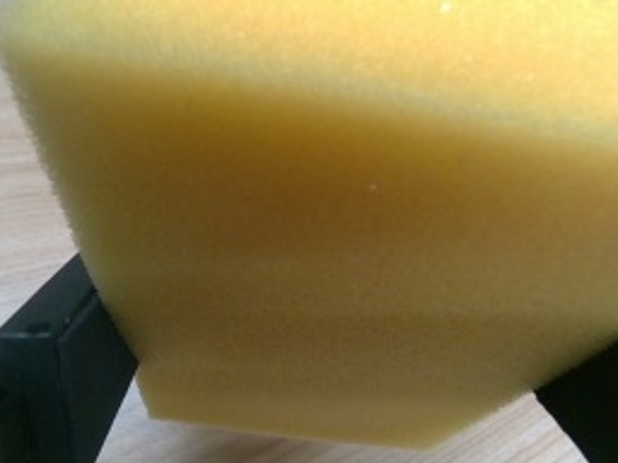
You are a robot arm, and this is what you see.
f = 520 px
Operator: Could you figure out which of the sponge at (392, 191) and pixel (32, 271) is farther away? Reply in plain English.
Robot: I'd go with pixel (32, 271).
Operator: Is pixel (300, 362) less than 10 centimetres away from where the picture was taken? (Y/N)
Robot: Y
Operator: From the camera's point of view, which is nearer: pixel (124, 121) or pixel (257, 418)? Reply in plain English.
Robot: Pixel (124, 121) is nearer.
